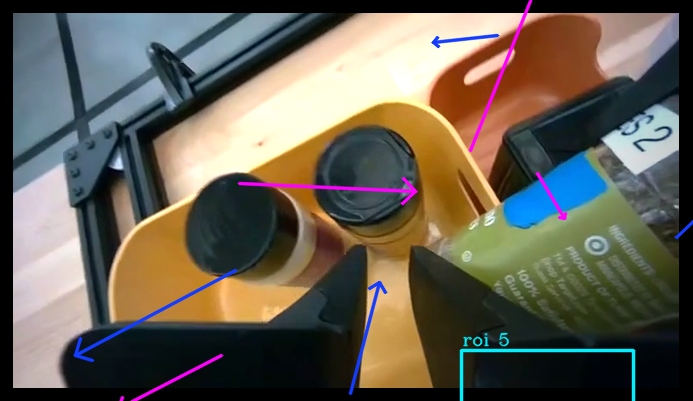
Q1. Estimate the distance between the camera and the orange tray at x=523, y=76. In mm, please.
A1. 221 mm.

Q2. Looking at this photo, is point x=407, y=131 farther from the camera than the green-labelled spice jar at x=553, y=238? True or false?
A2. True.

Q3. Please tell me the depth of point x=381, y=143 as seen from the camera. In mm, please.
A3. 139 mm.

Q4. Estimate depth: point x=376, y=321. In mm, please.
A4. 215 mm.

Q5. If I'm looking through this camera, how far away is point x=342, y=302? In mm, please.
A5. 67 mm.

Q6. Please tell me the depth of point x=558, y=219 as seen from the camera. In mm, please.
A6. 78 mm.

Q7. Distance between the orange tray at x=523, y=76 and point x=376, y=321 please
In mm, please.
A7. 188 mm.

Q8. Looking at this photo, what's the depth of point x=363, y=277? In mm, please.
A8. 82 mm.

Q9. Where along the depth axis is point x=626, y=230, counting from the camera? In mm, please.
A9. 69 mm.

